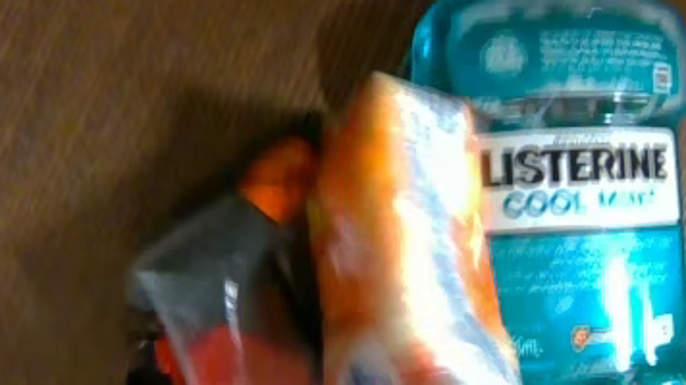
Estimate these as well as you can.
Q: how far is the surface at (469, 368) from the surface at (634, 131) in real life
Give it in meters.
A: 0.073
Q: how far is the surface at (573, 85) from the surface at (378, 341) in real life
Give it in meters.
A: 0.077
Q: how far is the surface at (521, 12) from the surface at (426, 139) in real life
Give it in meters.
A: 0.045
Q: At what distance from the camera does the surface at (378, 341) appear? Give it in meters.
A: 0.129
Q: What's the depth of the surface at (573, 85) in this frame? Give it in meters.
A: 0.149
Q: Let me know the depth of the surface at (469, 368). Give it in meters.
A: 0.126
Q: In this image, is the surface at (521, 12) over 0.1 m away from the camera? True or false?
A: True
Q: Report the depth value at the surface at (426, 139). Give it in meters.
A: 0.137
